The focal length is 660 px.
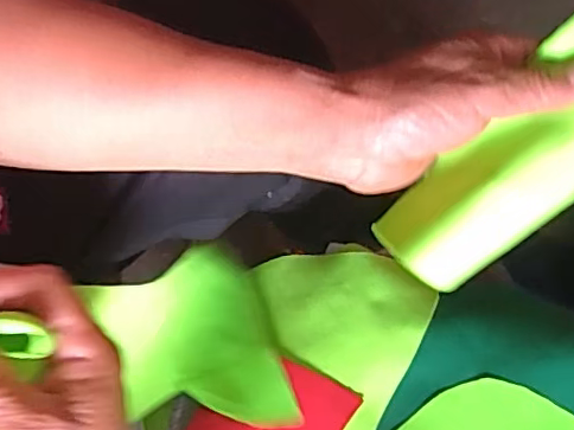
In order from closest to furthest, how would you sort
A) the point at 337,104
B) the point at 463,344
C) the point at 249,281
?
the point at 337,104
the point at 463,344
the point at 249,281

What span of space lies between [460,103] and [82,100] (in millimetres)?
158

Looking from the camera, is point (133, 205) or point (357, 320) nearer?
point (133, 205)

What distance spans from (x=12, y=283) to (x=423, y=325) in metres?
0.259

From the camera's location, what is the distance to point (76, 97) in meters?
0.282

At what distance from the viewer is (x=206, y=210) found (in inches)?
15.14

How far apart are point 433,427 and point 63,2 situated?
1.036ft

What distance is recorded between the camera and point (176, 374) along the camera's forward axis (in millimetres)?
431

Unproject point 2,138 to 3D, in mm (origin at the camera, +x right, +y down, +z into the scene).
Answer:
(-122, -33, 290)

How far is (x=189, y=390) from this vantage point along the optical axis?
0.430 m

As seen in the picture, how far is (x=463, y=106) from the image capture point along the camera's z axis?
0.904 ft

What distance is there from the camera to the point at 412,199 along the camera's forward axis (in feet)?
1.090

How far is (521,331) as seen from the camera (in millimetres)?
424

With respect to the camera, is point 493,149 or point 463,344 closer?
point 493,149

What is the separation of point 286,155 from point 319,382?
180 mm

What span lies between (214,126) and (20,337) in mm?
117

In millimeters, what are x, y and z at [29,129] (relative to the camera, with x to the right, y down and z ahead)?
(-110, -36, 287)

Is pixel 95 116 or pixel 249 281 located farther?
pixel 249 281

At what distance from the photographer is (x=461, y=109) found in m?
0.276

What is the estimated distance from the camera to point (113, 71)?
0.280 m

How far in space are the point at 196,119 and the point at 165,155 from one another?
27mm

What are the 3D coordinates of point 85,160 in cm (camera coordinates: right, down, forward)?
(-9.2, -2.5, 30.9)

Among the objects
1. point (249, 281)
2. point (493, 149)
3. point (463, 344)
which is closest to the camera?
point (493, 149)
